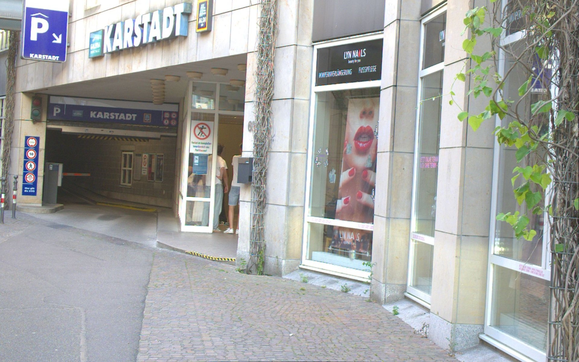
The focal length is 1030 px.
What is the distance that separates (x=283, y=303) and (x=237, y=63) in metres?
6.51

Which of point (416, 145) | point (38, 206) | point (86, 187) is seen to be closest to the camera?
point (416, 145)

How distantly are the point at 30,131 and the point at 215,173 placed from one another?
8860 mm

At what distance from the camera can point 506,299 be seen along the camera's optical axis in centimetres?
875

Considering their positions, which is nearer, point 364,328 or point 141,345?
point 141,345

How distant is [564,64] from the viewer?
587cm

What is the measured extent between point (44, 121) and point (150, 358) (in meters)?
20.9

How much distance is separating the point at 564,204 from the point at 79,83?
18.4 meters

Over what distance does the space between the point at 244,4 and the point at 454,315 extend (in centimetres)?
851

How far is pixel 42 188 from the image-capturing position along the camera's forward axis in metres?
28.3

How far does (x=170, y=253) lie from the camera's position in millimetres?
17527

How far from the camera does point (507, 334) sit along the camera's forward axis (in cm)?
847

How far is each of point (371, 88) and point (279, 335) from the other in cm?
470

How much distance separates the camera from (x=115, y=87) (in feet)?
79.8

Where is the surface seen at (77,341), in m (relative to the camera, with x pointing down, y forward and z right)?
(1.42, 8.98, -1.82)

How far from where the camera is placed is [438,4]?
37.3ft

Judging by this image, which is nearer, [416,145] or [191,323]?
[191,323]

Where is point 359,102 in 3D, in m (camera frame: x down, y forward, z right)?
(-1.18, 16.38, 1.13)

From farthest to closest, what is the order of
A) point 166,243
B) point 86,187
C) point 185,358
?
point 86,187 → point 166,243 → point 185,358

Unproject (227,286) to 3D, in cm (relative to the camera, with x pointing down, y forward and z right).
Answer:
(139, 1332, -77)

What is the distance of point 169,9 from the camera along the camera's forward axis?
751 inches

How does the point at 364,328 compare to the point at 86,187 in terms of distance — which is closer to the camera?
the point at 364,328

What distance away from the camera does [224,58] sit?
16691mm
